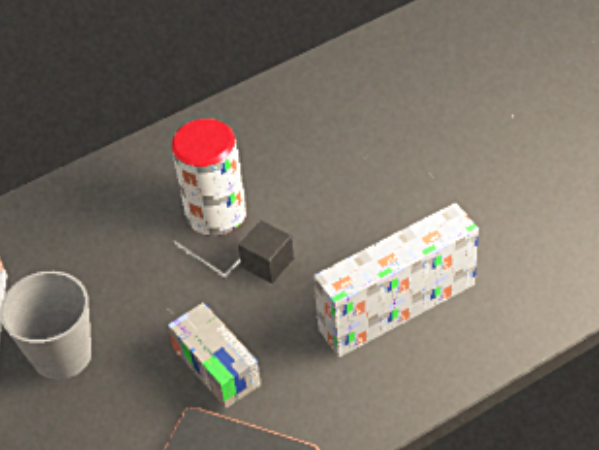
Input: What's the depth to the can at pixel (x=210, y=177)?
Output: 142 centimetres
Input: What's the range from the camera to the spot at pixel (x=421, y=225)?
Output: 137 centimetres
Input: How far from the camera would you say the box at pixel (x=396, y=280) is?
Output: 135 centimetres
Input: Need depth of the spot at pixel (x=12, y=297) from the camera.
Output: 137 centimetres
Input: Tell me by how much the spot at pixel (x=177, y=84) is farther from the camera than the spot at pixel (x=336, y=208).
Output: 143 centimetres
